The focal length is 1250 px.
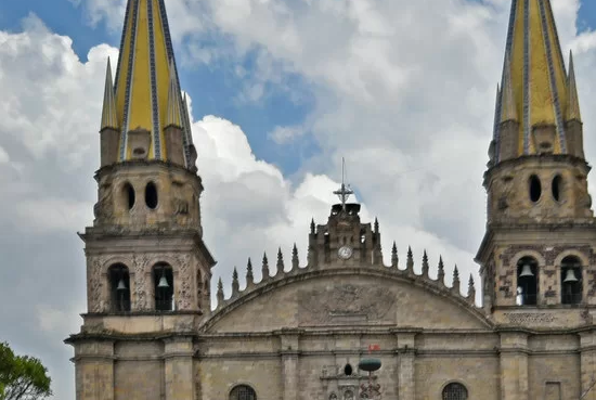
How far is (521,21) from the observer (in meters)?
57.7

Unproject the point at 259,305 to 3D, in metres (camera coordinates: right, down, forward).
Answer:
(-1.64, 4.49, 53.44)

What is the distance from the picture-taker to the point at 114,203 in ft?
182

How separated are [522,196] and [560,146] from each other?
2828 mm

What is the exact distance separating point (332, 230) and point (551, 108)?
1133 cm

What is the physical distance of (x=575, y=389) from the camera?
172 feet

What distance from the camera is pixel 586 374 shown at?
171 feet

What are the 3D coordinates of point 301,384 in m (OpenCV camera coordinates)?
(0.15, 7.77, 52.51)

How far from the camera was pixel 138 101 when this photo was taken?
5655 cm

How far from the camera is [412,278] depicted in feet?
173

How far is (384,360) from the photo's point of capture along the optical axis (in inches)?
2064

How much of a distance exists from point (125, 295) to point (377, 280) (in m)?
11.2

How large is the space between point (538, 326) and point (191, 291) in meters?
15.1

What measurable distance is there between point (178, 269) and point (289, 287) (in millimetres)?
5006

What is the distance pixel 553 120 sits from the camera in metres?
55.5

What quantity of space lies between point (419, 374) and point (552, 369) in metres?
5.75

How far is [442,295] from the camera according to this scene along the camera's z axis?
52.9 meters

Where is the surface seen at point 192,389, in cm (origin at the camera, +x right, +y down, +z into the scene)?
(-444, 797, 5253)
